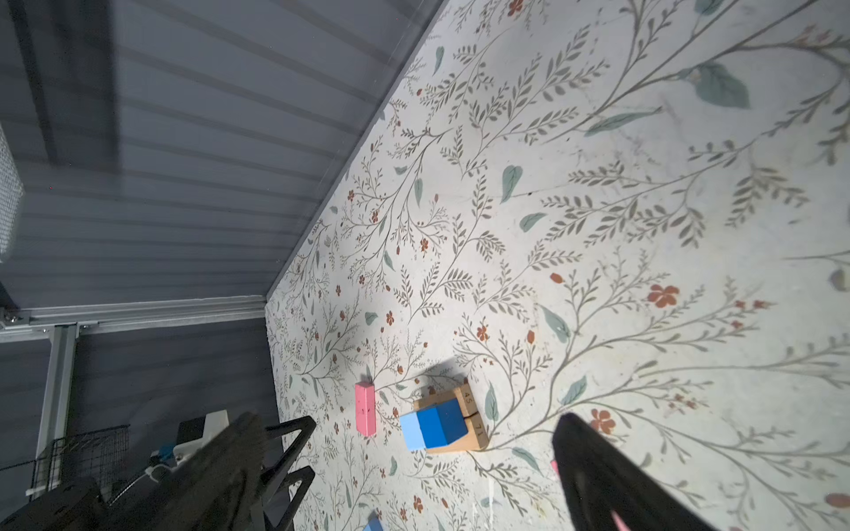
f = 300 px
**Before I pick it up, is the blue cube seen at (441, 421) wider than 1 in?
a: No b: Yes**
b

